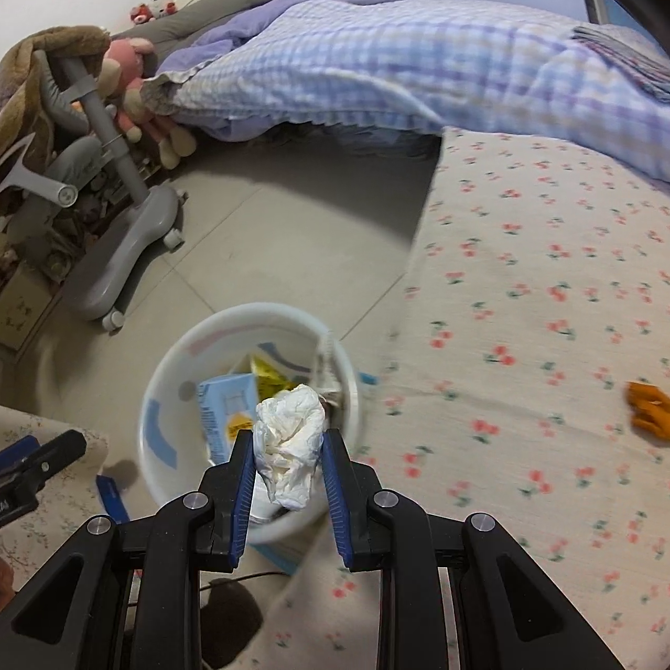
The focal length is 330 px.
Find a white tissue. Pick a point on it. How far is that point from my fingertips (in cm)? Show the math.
Where the fingertips would meet: pixel (291, 447), depth ≈ 12.9 cm
White tissue: pixel (290, 420), depth ≈ 12.5 cm
Forward = object depth - fingertip depth = 12.5 - 12.9 = -0.4 cm
Right of the fingertips ≈ 0.0 cm
Down from the fingertips ≈ -1.3 cm
Total distance = √(forward² + right² + down²) = √((-0.4)² + 0.0² + (-1.3)²) = 1.4 cm
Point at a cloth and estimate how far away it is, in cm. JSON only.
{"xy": [552, 285], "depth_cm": 15.5}
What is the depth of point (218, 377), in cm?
31.6
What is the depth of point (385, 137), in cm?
68.9
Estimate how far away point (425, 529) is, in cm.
6.3
